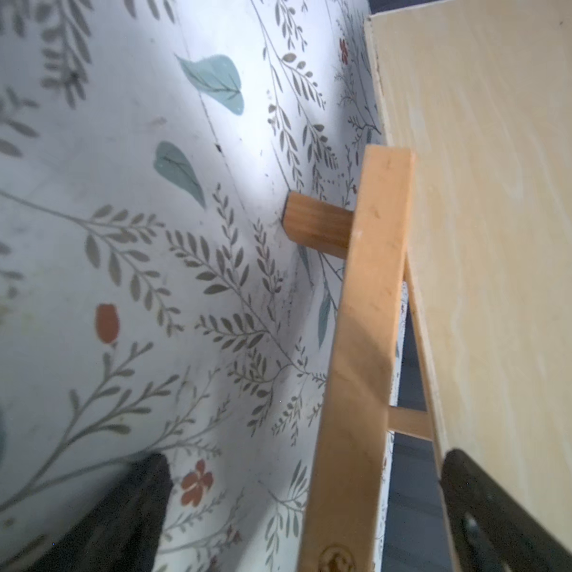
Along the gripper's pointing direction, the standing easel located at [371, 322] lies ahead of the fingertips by 0.03 m.
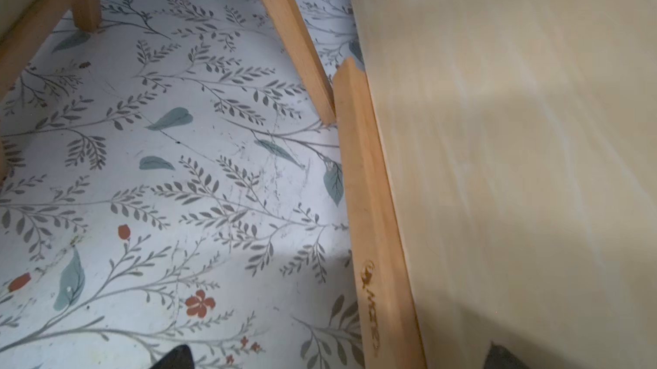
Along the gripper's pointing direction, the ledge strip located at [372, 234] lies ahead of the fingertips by 0.06 m.
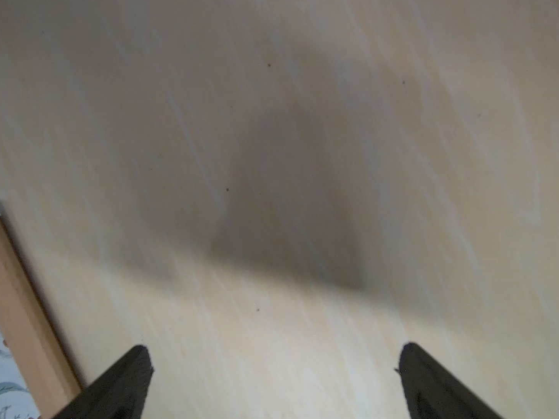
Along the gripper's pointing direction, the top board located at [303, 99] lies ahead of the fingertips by 0.06 m.
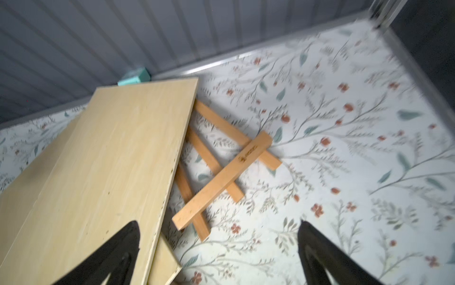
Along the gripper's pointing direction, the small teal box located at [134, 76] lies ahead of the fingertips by 0.35 m.
